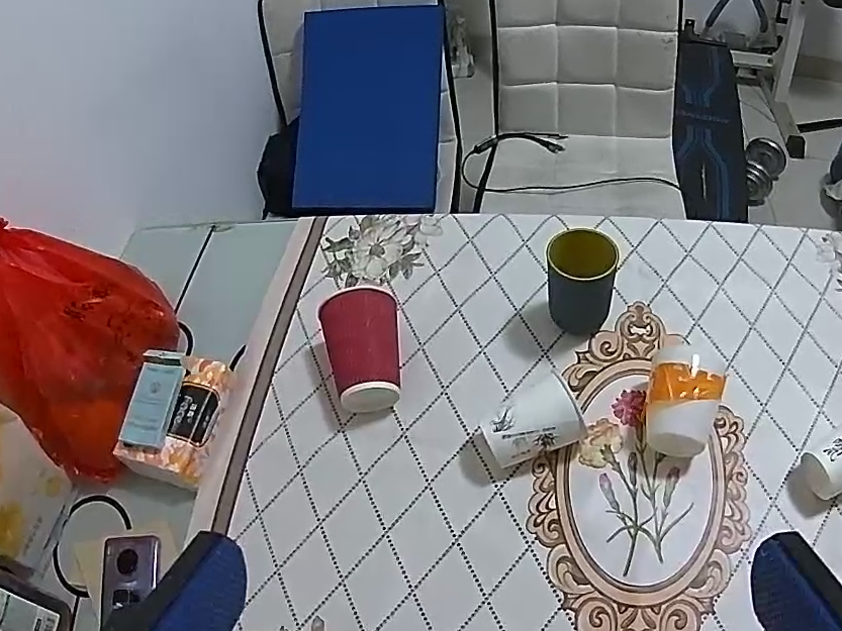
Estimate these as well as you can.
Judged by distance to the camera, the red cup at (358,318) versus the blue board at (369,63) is closer.
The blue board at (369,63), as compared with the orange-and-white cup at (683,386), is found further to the left in the image.
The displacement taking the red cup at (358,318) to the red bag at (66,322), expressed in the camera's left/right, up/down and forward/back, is 31.9 cm left, 0.2 cm down and 7.2 cm back.
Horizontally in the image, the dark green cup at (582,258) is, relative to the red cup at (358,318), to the right.
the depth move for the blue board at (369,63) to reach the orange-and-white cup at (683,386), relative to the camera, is closer
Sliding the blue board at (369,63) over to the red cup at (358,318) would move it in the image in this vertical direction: down.
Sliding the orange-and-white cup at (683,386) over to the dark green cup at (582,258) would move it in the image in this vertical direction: up.
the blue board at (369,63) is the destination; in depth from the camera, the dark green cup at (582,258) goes farther
